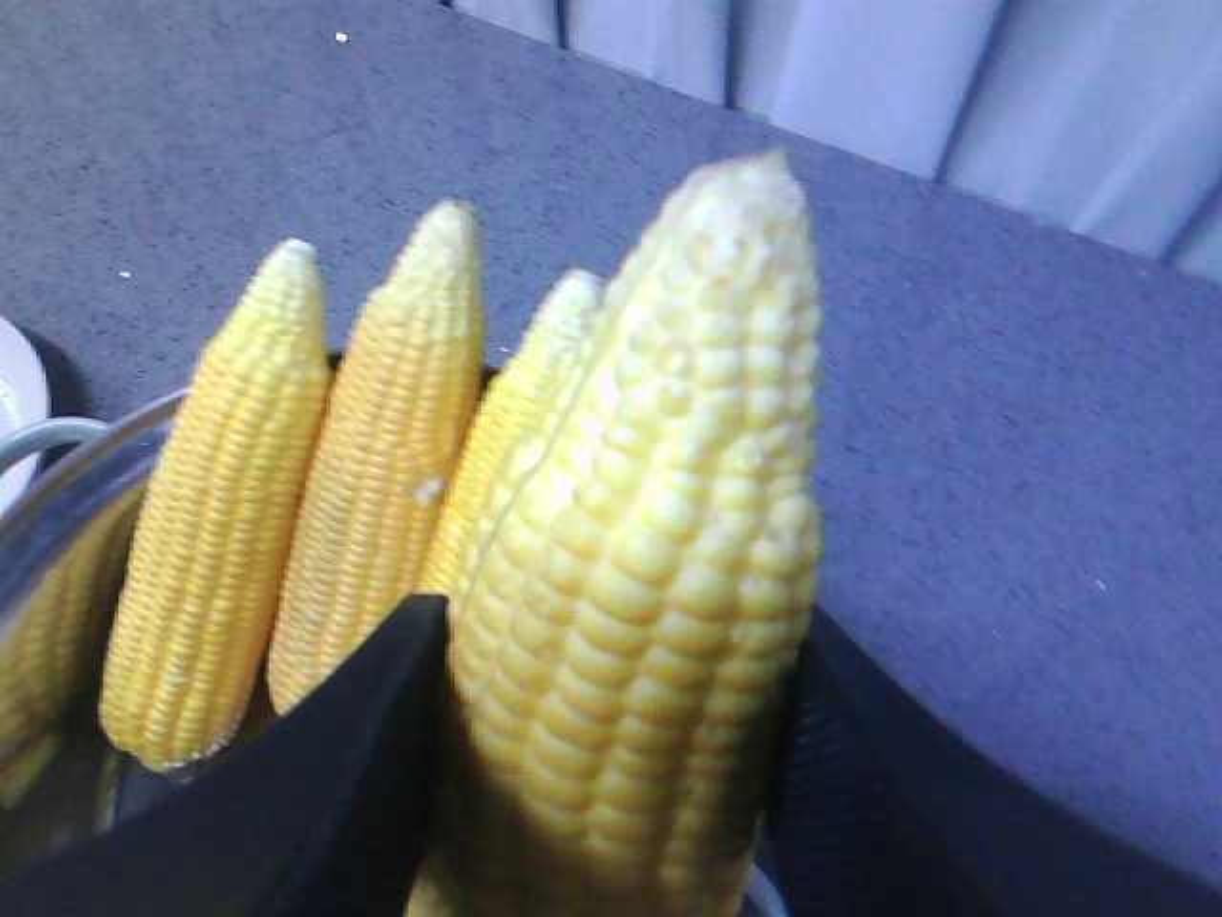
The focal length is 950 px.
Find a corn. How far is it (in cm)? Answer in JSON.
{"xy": [214, 526], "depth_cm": 28.0}
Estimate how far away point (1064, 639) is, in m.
0.402
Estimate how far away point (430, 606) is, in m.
0.109
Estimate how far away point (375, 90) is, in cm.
59.4
